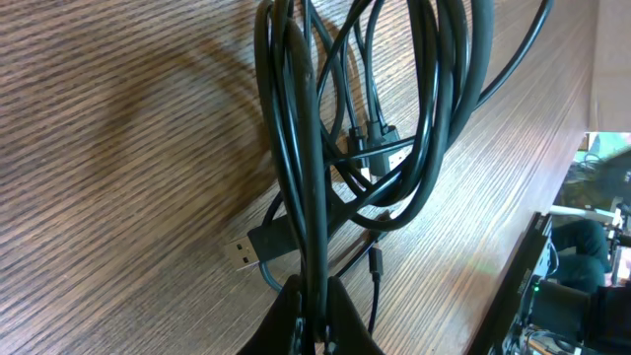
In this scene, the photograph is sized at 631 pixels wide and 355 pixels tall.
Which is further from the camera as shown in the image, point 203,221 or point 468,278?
point 468,278

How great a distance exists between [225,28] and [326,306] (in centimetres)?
11.0

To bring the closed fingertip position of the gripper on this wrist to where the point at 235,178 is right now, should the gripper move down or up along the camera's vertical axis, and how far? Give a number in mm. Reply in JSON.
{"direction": "up", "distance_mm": 34}

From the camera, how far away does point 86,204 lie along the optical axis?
0.338ft

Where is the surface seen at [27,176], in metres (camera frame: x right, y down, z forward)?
(-0.084, -0.001, 0.092)

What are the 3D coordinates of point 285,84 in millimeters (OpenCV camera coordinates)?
(-8, -23, 79)

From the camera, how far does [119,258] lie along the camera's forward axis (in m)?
0.112

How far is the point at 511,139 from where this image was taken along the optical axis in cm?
37.6

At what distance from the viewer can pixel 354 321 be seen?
0.066m

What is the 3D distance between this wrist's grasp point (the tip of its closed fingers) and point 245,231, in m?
0.060

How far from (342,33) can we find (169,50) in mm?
81

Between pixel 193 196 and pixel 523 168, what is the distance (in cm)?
44.0

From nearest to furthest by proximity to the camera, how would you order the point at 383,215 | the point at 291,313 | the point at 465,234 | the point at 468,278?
the point at 291,313 < the point at 383,215 < the point at 465,234 < the point at 468,278

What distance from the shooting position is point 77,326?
106mm

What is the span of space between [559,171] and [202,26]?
26.68 inches

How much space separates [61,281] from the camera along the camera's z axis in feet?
0.333

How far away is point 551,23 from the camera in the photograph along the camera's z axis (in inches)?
16.47

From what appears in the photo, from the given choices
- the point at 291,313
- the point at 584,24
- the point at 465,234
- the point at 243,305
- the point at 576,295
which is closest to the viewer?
the point at 291,313

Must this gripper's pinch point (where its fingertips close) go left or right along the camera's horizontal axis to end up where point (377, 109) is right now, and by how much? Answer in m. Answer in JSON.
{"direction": "right", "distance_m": 0.037}

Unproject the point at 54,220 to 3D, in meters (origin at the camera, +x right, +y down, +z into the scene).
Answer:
(-0.081, 0.013, 0.098)

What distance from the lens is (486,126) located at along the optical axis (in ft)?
1.048

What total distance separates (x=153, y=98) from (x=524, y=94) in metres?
0.417

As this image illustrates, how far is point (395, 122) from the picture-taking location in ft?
0.695

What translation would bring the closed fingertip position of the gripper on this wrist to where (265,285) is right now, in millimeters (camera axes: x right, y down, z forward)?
(-24, 19, 62)

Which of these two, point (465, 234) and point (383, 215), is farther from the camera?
point (465, 234)

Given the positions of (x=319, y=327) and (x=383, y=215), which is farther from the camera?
(x=383, y=215)

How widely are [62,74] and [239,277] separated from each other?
0.101m
